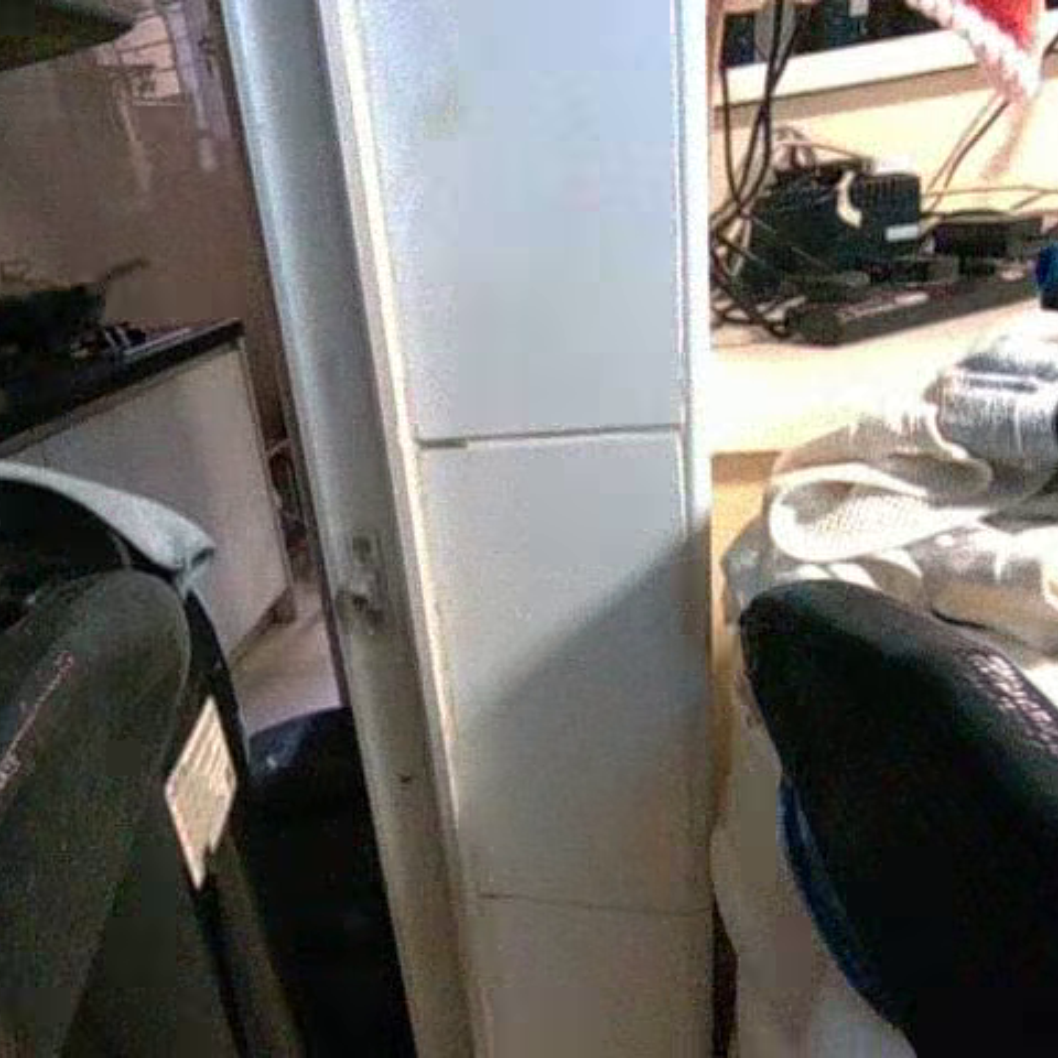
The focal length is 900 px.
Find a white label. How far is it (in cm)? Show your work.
Position in the image: (199, 792)
Edges: (200, 717), (200, 887)
Span in the image = 887 - 717 = 170 px
Real span ~ 6.2 cm
Depth = focal length * real span / span in the image = 900 * 6.2 / 170 = 32.8 cm
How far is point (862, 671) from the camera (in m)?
0.080
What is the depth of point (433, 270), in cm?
36.7
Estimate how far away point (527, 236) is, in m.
0.355
